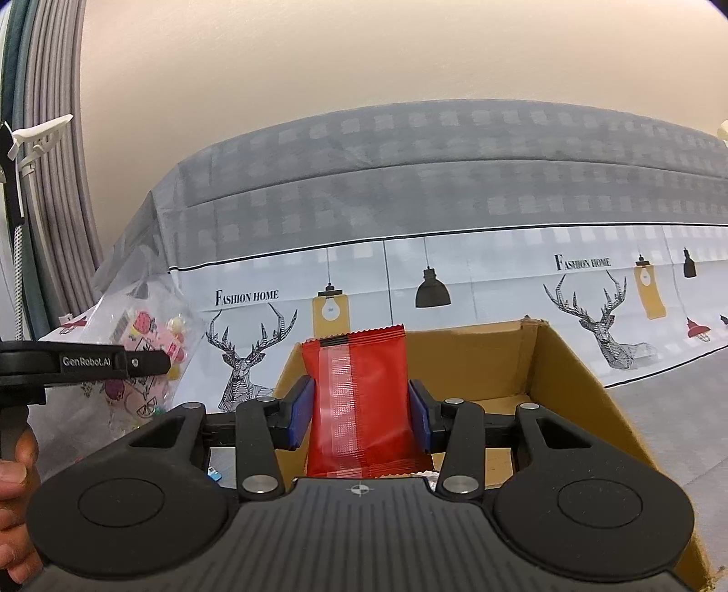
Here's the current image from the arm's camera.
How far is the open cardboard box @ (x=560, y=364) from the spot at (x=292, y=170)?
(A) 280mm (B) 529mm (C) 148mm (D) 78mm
(B)
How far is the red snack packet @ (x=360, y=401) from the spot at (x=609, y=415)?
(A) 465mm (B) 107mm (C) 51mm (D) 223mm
(D)
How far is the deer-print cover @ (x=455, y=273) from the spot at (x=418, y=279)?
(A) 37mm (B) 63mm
(B)
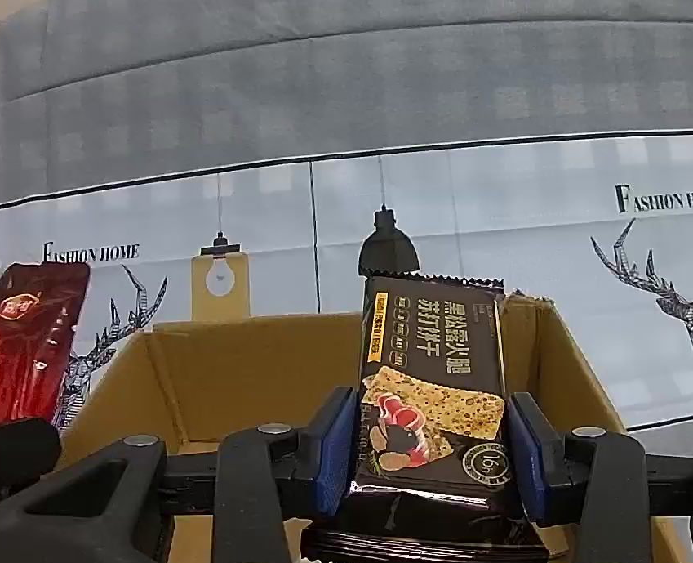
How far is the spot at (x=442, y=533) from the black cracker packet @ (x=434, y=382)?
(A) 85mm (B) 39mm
(B)
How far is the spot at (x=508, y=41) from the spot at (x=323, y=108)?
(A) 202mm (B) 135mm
(A)
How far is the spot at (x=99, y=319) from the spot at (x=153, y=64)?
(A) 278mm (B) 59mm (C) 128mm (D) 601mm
(A)
